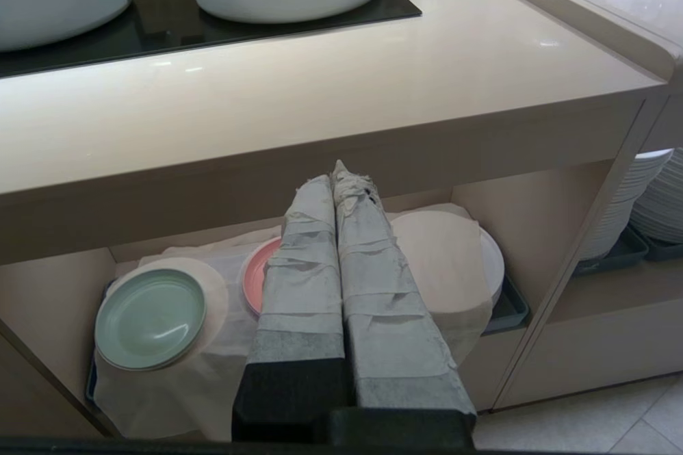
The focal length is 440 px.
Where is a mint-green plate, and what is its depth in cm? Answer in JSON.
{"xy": [153, 312], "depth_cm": 76.4}
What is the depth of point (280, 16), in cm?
61.1
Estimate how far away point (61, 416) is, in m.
0.677
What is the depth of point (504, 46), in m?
0.530
